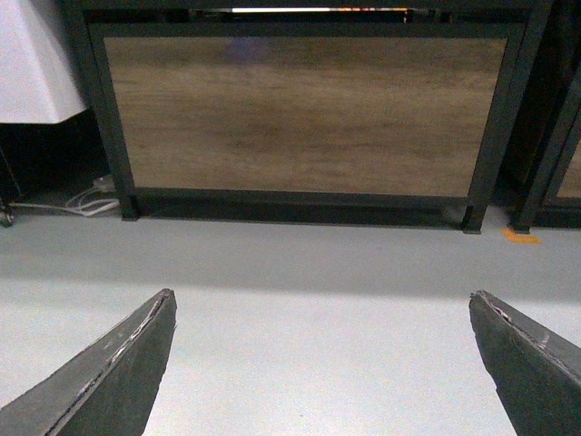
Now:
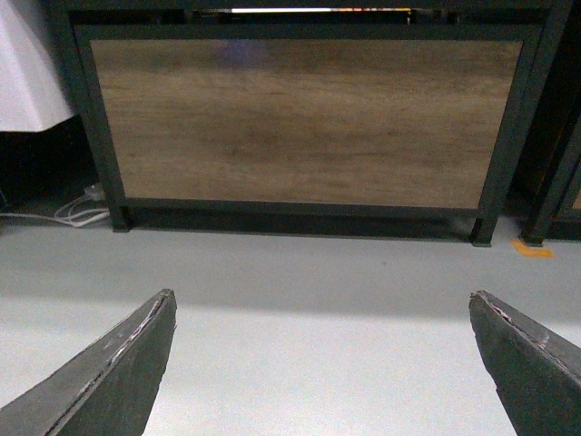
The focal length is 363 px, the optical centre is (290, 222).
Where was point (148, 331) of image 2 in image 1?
on the gripper
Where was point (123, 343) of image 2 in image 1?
on the gripper
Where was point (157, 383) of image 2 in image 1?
on the gripper
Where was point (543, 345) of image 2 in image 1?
on the gripper
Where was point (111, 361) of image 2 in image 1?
on the gripper
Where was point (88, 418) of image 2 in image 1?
on the gripper
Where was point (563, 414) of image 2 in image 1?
on the gripper
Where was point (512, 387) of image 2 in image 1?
on the gripper
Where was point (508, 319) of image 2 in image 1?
on the gripper
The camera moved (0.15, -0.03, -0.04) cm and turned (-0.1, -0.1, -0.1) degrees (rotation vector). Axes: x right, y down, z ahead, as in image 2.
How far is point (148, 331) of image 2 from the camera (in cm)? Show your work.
Same point in image 1: it moves with the camera, so can't triangulate
Depth by eye: about 8.3 cm
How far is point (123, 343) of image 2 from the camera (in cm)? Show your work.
Same point in image 1: it moves with the camera, so can't triangulate
Depth by eye: about 7.6 cm
